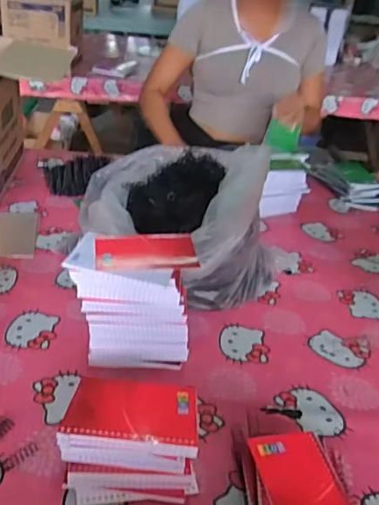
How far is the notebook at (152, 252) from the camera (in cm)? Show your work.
Edges: (94, 254), (195, 251)
Actual span ≈ 13.1 cm
Span in the image = sqrt((195 - 94)^2 + (254 - 251)^2) = 101 px
Focal length ≈ 490 px
Distance from the camera = focal length * actual span / span in the image = 490 * 13.1 / 101 = 63.6 cm
